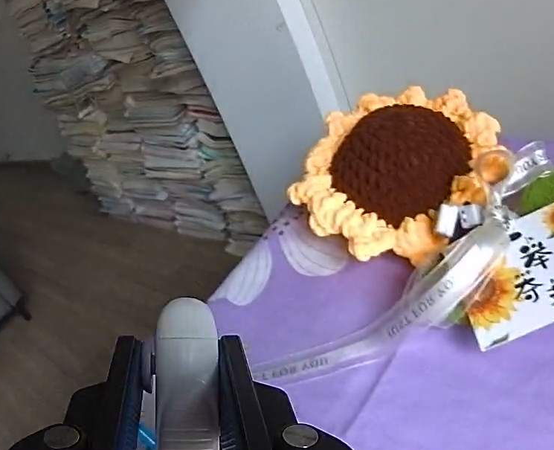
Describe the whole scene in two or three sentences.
A crocheted sunflower with a brown center and yellow-orange petals lies on a purple cloth with white flower shapes, next to a clear lettered ribbon and a card with a sunflower picture. Tall stacks of paper stand in the background above a dark floor. Black gripper jaws and a rounded grey object are at the bottom of the view.
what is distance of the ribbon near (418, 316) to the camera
30.2 cm.
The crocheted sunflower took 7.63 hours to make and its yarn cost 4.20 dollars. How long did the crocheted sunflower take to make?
The crocheted sunflower took 7.63 hours to make.
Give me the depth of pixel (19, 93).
220.4 cm.
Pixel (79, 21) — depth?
105.8 cm.
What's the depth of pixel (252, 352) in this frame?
35.8 cm.
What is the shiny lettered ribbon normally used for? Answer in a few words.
Tying and decorating gifts or bouquets
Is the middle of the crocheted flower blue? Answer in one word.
No
